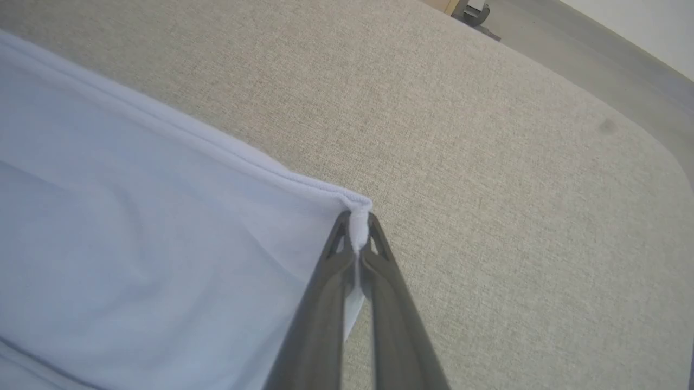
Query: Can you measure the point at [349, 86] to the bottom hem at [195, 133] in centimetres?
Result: 11.2 cm
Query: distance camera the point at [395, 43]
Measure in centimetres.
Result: 22.6 cm
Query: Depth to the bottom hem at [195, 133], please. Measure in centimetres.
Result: 15.5 cm
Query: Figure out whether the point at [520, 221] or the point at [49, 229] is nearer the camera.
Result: the point at [49, 229]
